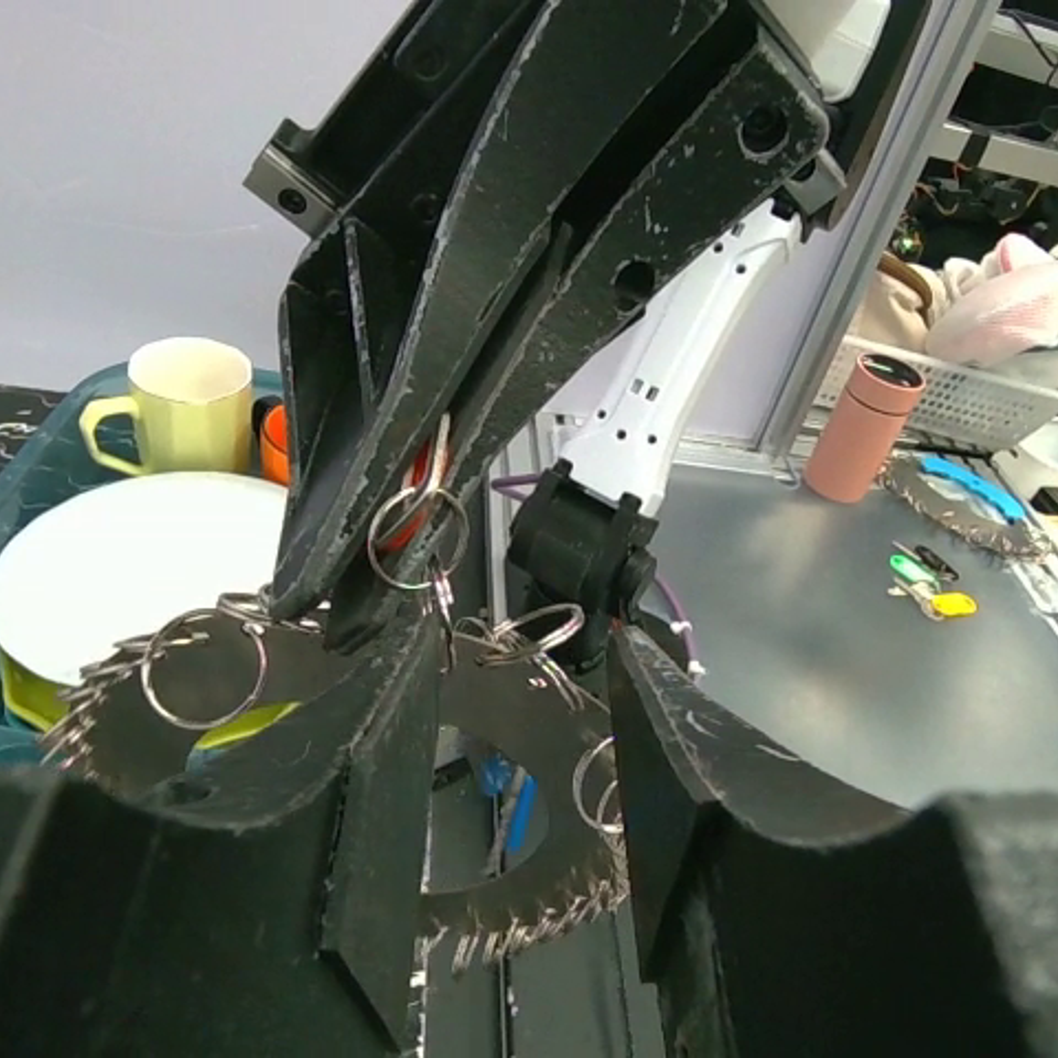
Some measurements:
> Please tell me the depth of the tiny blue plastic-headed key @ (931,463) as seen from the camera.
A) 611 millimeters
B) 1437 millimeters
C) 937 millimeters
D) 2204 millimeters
C
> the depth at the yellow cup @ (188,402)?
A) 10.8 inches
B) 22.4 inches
B
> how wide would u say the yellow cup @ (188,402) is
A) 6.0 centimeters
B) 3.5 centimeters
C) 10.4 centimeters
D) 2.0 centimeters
C
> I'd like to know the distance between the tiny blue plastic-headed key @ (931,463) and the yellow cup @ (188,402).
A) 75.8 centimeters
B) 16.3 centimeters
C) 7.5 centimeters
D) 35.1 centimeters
A
